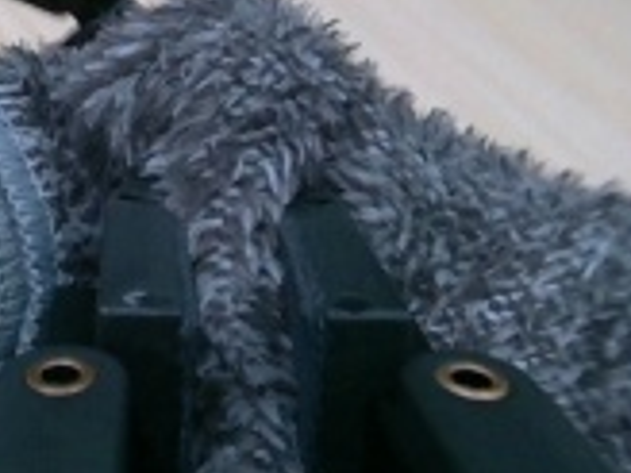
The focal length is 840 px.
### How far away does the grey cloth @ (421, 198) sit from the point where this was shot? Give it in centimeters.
9.8 cm

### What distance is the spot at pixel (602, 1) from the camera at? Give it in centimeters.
43.8 cm

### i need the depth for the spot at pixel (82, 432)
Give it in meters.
0.059 m

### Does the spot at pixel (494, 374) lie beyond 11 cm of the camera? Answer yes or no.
No

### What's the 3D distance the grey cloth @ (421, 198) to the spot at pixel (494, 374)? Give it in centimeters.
3.0 cm

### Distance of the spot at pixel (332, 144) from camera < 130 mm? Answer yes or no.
Yes

